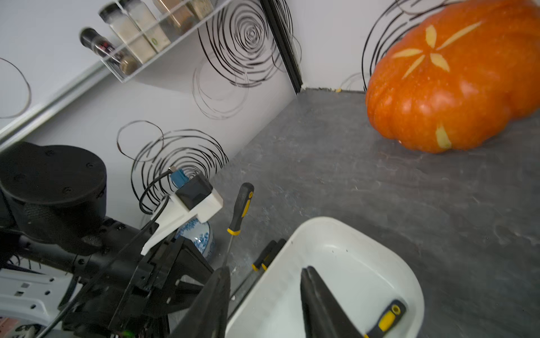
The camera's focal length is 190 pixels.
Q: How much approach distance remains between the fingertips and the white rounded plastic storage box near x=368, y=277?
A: 11.4 cm
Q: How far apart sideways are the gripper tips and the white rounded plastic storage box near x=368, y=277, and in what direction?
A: Right 14.7 cm
